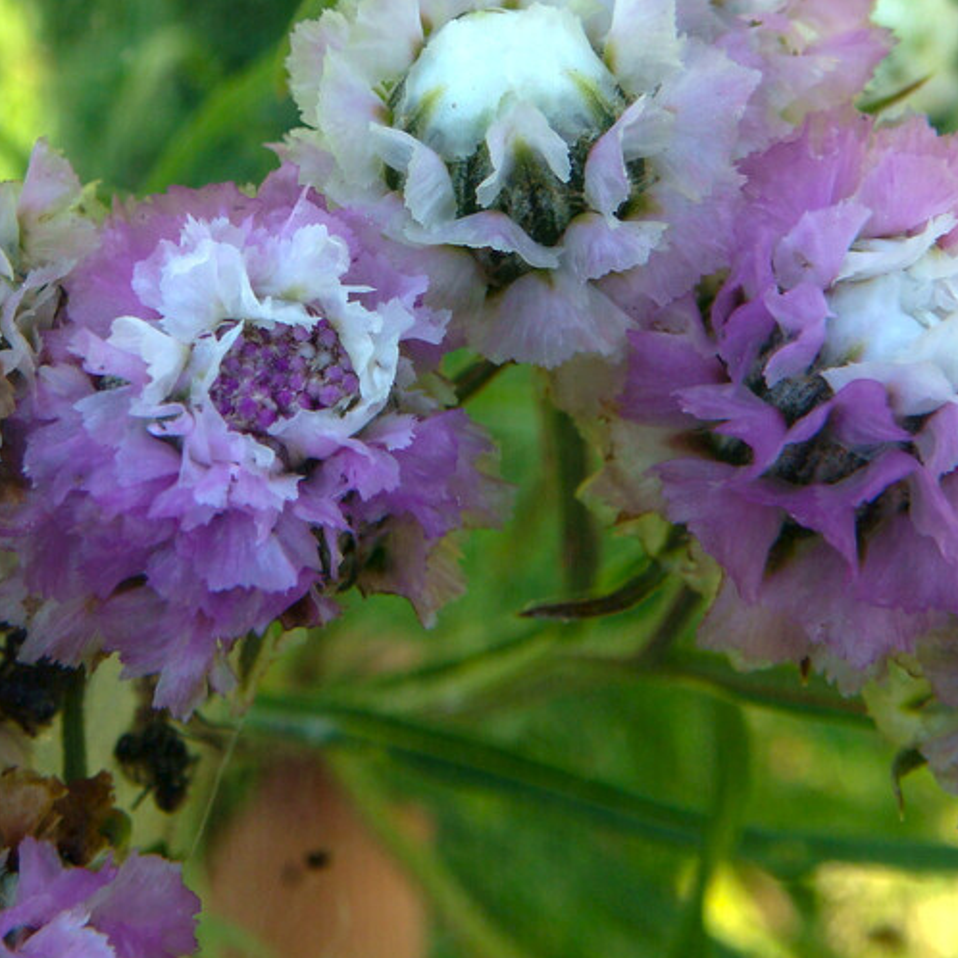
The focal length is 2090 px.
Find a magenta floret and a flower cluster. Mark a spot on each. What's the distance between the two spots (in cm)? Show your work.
Magenta floret: at (229, 437), depth ≈ 7.0 cm
Flower cluster: at (576, 87), depth ≈ 7.3 cm
Difference in the image plane ≈ 1.7 cm
Depth difference = 7.3 - 7.0 = 0.3 cm
Distance = sqrt(difference in the image plane^2 + depth difference^2) = sqrt(1.7^2 + 0.3^2) = 1.7 cm
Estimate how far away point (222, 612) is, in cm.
7.2
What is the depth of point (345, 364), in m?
0.072
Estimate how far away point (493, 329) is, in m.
0.074
